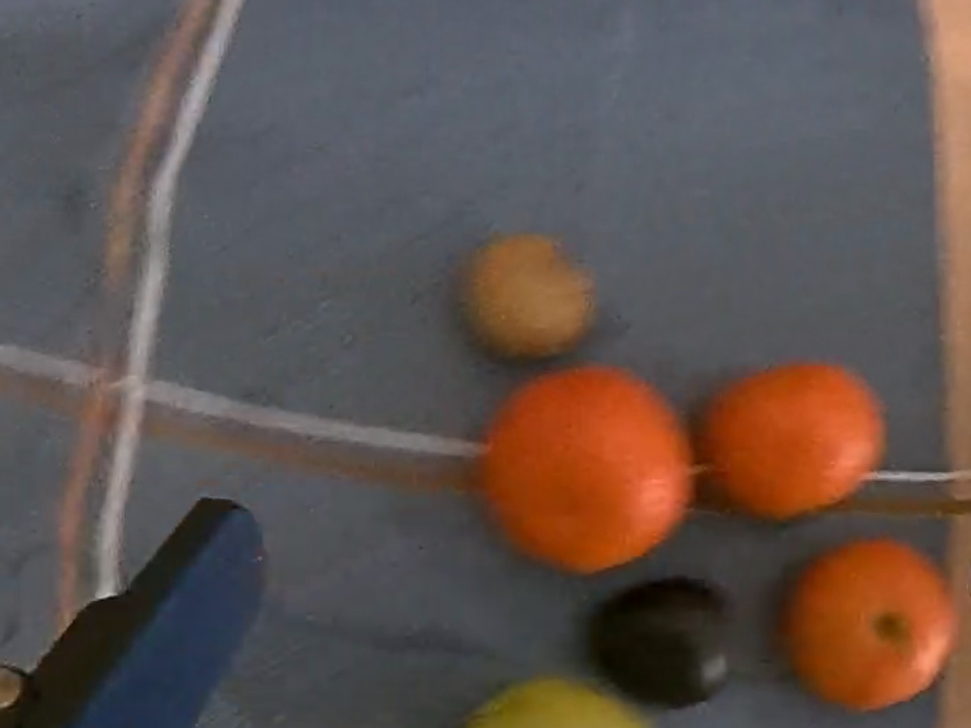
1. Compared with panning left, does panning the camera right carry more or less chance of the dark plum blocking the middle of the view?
more
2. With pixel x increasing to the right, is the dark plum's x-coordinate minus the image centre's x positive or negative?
positive
